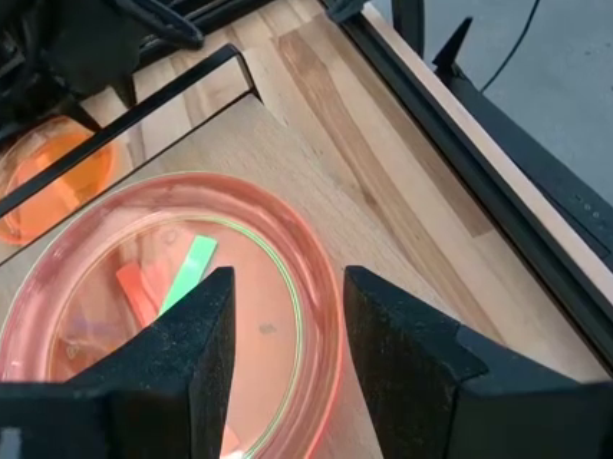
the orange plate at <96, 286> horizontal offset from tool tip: left: 8.5 cm
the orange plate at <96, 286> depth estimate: 22.5 cm
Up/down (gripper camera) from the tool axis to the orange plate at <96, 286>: down
